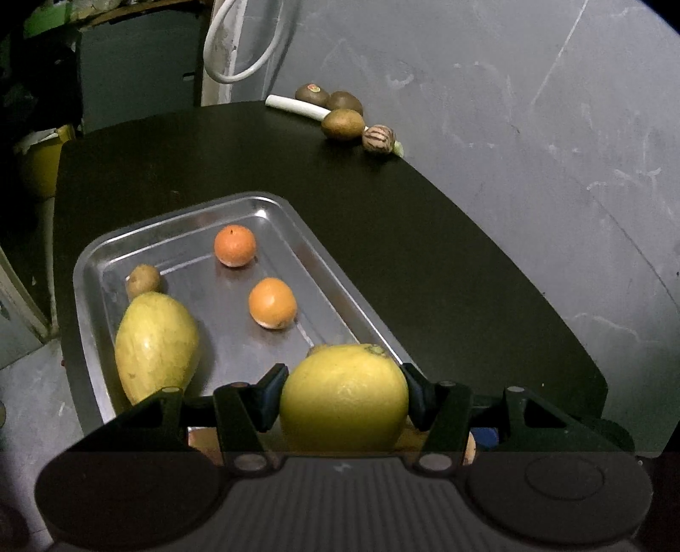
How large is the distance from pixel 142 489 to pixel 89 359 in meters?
0.169

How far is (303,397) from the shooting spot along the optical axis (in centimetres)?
11.2

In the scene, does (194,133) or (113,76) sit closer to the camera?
(194,133)

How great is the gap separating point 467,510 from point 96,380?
0.682 ft

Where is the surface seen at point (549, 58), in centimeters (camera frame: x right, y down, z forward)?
(23.9, -27.3, 23.2)

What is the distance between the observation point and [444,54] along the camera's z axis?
0.334 meters

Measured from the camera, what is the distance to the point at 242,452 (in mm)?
62

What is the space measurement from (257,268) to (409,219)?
0.197 meters

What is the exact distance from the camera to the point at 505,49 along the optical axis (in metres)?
0.268

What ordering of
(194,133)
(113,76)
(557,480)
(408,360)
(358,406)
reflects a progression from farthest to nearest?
1. (113,76)
2. (194,133)
3. (408,360)
4. (358,406)
5. (557,480)

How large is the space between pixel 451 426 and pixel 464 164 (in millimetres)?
408

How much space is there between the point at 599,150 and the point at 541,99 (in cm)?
9.2

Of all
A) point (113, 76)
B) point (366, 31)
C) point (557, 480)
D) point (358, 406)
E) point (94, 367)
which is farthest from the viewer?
point (113, 76)

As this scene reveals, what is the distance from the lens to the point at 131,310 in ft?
0.484

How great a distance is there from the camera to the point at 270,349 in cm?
21.8

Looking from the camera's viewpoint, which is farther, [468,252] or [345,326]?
[468,252]

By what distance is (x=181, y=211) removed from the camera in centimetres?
25.0

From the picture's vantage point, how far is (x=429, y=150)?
0.427m

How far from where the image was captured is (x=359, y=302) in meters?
0.245

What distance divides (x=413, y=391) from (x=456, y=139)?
0.391 meters

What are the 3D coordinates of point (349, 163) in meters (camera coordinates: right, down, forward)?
(0.007, -0.176, 0.405)

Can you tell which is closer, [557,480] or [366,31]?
[557,480]

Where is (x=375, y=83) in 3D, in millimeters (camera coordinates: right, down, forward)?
(51, -350, 444)
